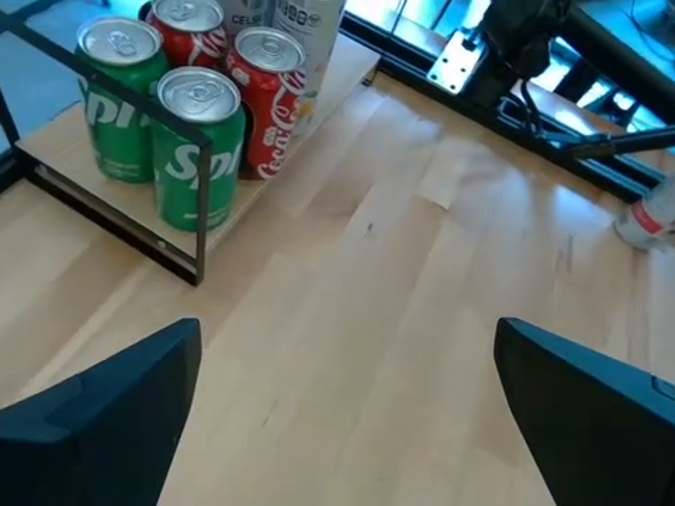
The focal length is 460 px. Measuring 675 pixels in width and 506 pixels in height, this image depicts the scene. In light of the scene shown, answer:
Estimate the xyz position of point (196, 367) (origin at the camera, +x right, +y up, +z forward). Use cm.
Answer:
(-3.2, -2.6, 10.1)

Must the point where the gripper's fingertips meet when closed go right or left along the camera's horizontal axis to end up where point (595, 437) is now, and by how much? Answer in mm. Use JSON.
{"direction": "right", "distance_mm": 41}

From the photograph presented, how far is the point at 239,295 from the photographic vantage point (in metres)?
0.410

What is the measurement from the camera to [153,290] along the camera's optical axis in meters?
0.390

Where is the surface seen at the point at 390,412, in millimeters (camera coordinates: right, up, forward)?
(44, -137, 394)

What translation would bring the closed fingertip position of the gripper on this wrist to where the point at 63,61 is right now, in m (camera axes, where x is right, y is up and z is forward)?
(-0.168, 0.138, 0.155)

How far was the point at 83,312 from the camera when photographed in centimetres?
36.0

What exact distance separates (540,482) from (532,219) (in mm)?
308

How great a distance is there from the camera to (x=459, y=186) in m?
0.579

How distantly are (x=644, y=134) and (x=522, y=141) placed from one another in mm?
140

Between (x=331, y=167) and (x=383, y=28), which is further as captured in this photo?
(x=383, y=28)

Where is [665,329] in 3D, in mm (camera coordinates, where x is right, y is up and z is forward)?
(374, -88, 547)

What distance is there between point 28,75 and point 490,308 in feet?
5.787

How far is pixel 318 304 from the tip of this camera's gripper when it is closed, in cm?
32.2

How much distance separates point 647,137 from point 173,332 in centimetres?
67.4

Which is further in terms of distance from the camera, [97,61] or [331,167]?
[331,167]

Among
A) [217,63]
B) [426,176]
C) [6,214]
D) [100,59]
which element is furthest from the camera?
[426,176]

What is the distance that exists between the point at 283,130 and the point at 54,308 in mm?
240

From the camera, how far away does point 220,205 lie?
35.8 cm

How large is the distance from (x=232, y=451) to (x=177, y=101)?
10.08 inches

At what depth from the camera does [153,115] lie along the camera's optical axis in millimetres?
262

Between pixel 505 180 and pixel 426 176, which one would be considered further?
pixel 505 180

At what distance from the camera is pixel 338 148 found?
0.553 meters

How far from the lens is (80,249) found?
1.276 ft

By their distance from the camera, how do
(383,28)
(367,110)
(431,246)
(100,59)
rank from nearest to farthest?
(100,59), (431,246), (367,110), (383,28)

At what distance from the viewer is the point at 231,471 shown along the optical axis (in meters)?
0.331

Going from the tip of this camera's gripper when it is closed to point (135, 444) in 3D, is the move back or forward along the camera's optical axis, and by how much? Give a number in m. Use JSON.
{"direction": "back", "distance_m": 0.037}
